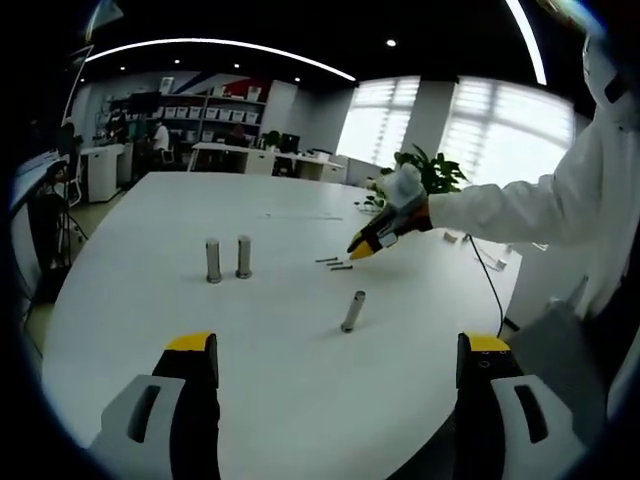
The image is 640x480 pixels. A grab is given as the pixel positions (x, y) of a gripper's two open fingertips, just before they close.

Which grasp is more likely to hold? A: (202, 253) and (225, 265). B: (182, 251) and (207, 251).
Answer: A

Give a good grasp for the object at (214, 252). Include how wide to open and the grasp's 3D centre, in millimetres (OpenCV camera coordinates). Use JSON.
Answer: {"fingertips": [[199, 260], [226, 260]], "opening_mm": 41, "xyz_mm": [-175, 23, 270]}

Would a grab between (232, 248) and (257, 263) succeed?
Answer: Yes

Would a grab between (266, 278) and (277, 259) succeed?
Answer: No

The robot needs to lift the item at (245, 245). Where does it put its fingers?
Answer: [[235, 264], [251, 249]]

